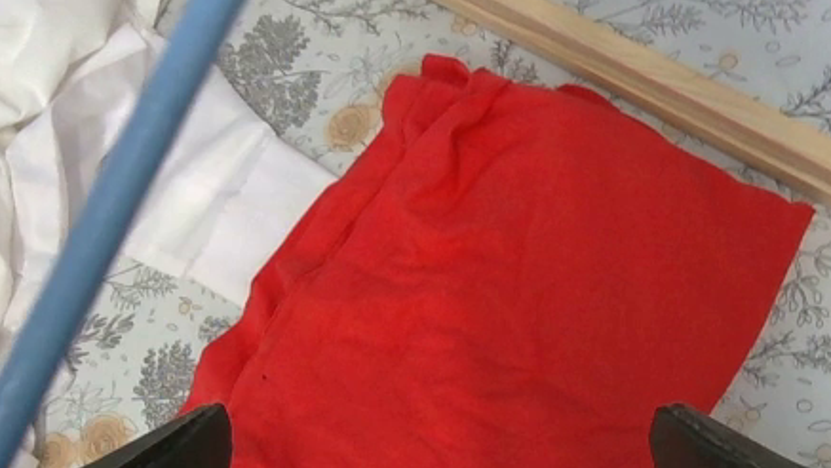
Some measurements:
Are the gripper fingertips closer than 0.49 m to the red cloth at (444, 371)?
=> yes
